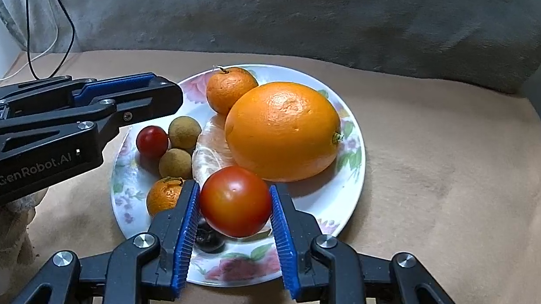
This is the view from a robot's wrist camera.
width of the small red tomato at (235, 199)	3.1 centimeters
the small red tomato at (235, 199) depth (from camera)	10.5 centimeters
